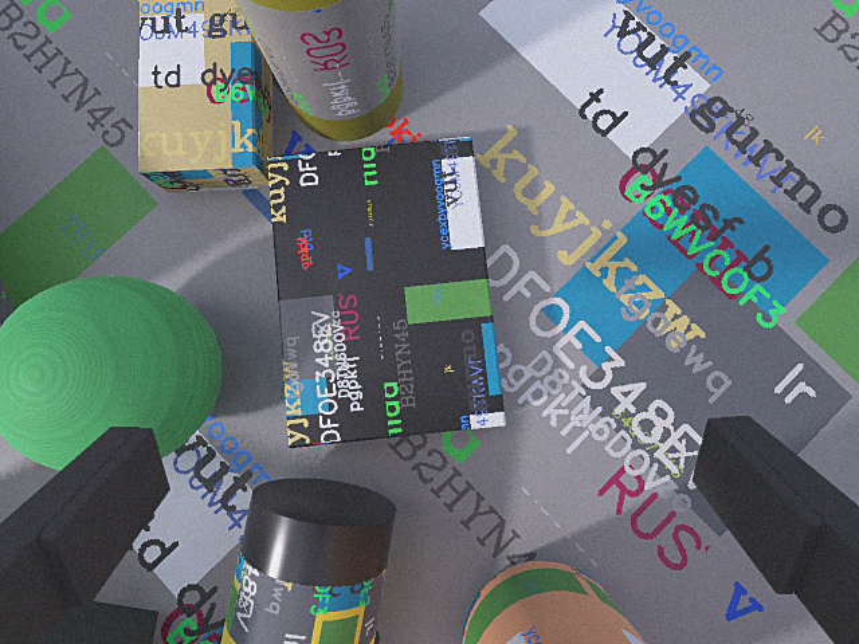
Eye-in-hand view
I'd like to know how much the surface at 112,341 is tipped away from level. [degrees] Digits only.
37
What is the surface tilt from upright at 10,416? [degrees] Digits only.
65
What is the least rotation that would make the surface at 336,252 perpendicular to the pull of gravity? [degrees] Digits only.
0
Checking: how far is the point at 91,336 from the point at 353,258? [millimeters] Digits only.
72
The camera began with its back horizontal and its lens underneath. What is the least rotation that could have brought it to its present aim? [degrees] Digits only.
5
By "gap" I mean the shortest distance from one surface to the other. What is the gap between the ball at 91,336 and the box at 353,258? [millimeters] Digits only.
18
